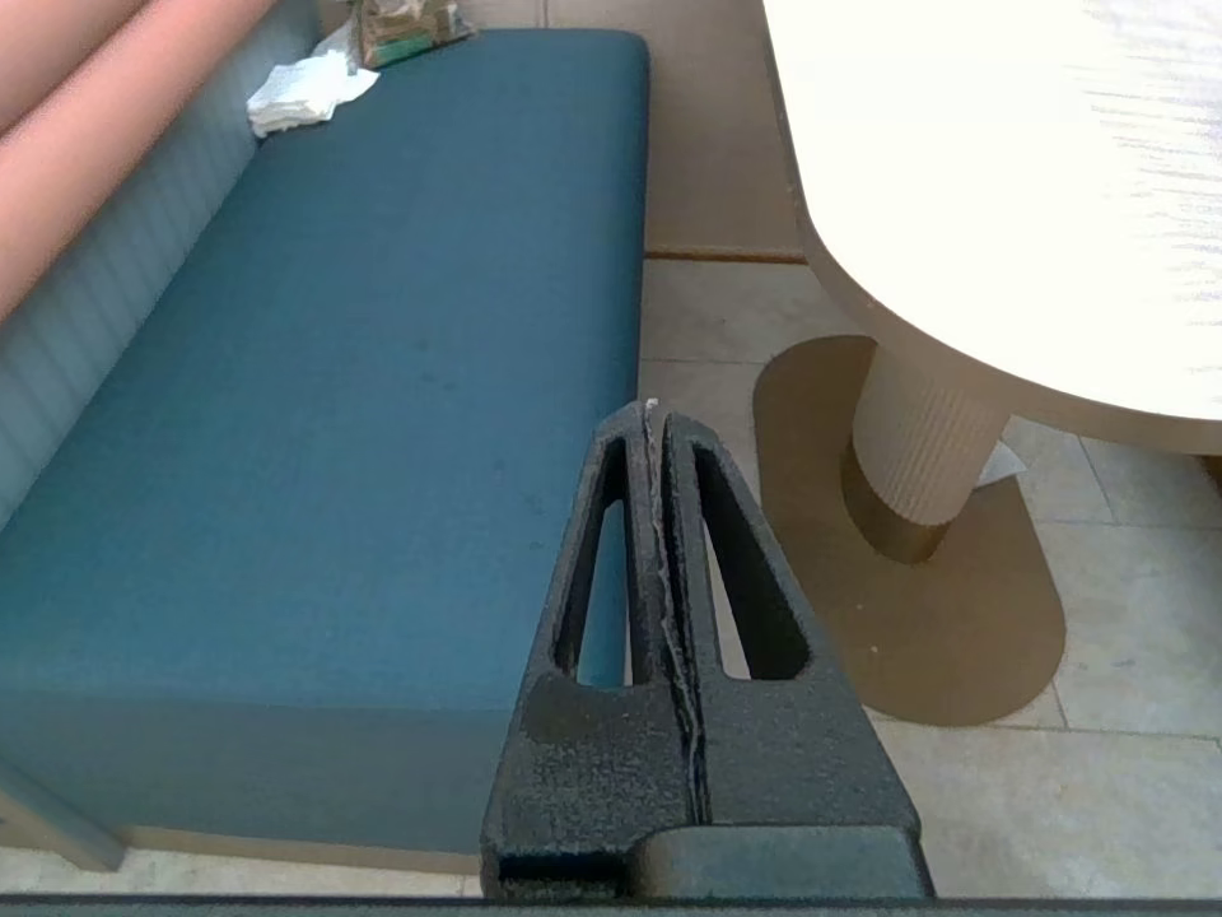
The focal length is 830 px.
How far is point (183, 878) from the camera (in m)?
0.94
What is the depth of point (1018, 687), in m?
1.04
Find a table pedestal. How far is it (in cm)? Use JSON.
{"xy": [918, 562], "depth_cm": 116.0}
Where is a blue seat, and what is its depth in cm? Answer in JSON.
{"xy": [228, 647], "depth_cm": 60.6}
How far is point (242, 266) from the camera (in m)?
0.93
